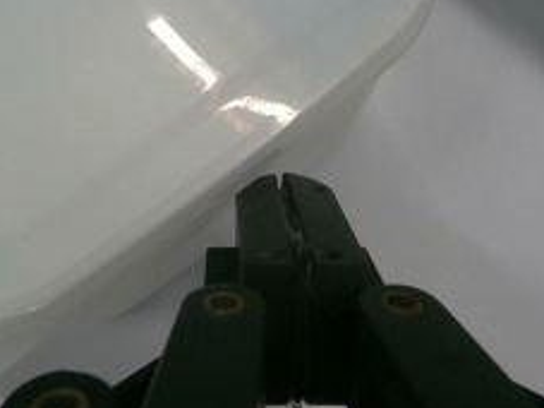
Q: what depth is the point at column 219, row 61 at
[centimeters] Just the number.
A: 16.3
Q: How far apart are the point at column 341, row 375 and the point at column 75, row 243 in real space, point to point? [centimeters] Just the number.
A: 9.2
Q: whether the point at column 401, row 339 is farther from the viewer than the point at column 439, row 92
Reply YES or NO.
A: NO
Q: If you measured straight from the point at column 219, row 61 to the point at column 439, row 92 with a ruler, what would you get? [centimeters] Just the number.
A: 6.9
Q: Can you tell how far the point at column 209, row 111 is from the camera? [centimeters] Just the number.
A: 15.9
